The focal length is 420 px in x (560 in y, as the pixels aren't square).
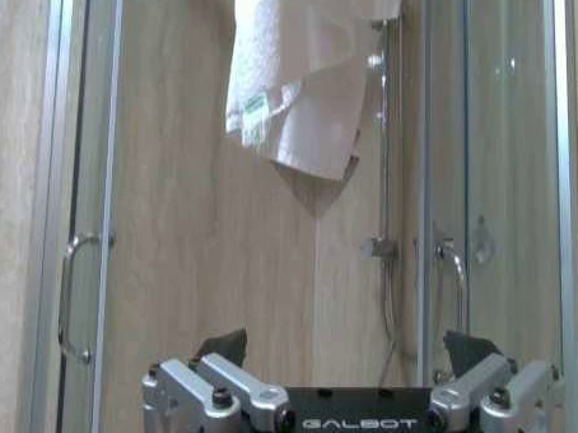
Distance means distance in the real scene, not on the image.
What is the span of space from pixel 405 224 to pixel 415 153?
155mm

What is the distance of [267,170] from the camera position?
1403 millimetres

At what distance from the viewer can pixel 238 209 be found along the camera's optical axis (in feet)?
4.406

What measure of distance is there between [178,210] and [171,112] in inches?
8.43

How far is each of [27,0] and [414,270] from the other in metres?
1.108

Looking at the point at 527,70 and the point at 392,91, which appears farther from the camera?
the point at 392,91

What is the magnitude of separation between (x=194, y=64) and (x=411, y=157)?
26.85 inches

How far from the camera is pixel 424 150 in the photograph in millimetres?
1104

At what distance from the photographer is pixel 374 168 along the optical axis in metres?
1.284

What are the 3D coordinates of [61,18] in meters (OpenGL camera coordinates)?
(-0.555, 0.366, -1.063)

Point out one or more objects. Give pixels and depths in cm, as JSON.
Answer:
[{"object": "hanging towel", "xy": [313, 14], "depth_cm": 48.8}]

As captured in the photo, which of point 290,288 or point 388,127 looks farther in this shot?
point 290,288

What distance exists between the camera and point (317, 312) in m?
1.462

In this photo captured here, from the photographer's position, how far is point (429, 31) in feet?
3.661

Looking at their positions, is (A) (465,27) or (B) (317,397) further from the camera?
(A) (465,27)

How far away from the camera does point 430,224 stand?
42.97 inches

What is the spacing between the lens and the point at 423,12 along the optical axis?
3.734 ft

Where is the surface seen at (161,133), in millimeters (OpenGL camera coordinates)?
(-360, 179, -1215)
